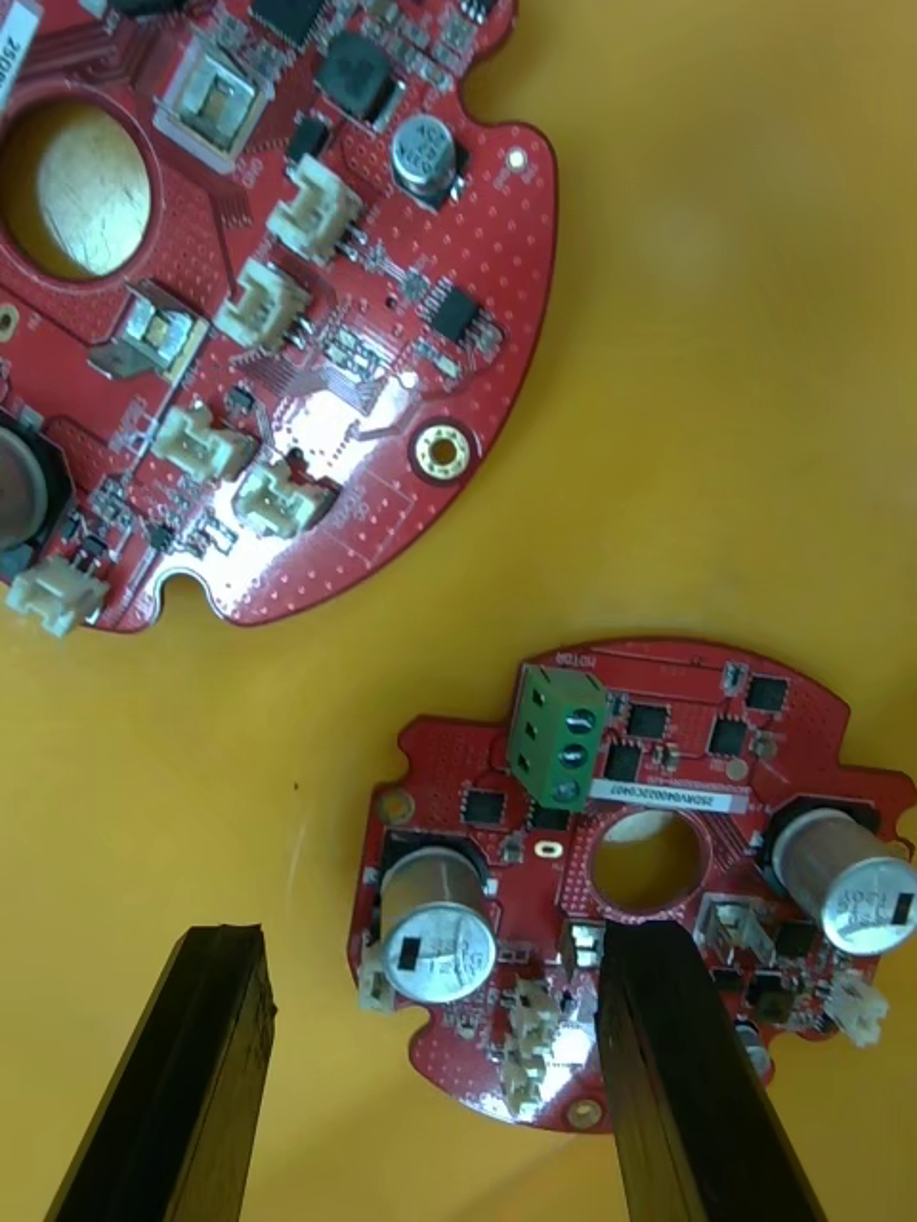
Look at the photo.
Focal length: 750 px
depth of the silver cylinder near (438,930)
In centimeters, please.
10.1 cm.

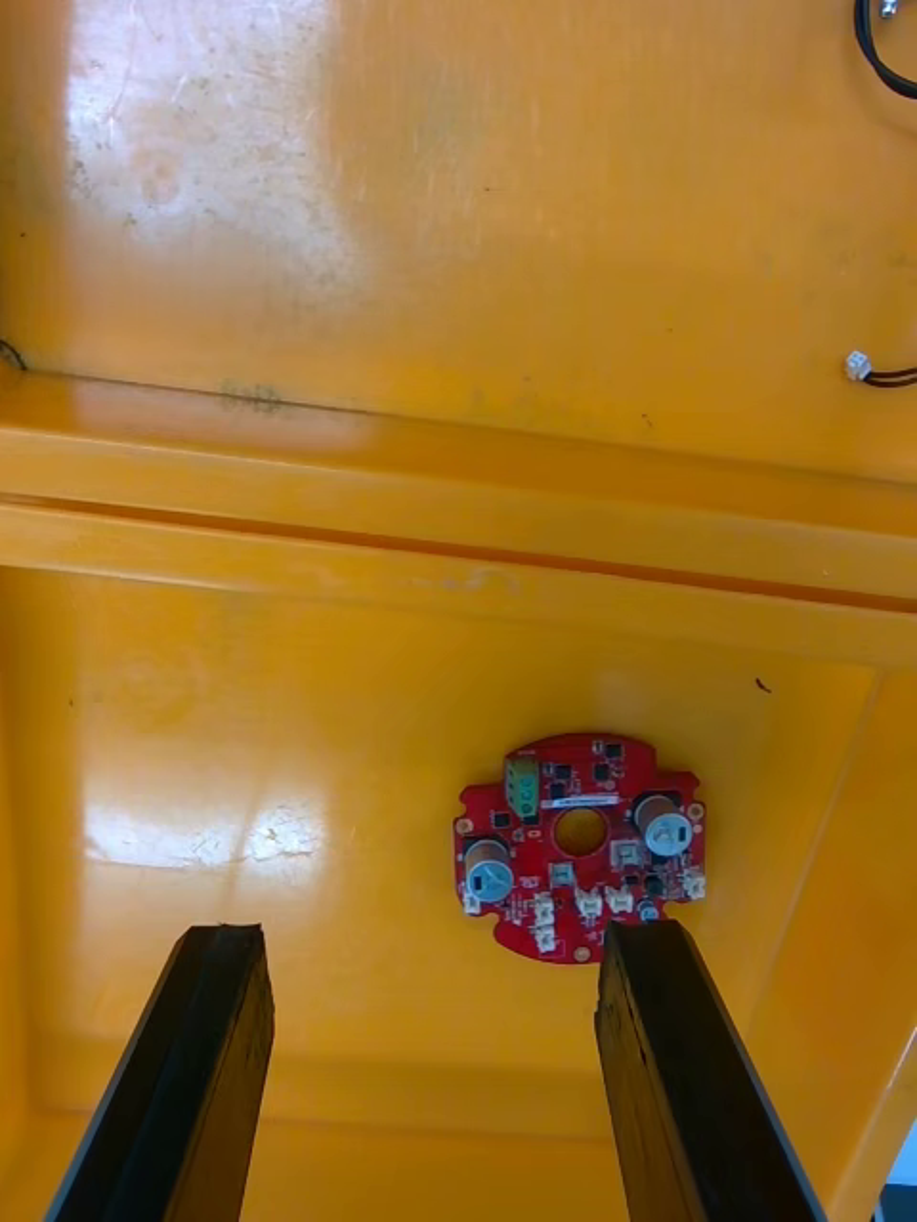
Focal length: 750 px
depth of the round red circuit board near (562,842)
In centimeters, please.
27.5 cm.

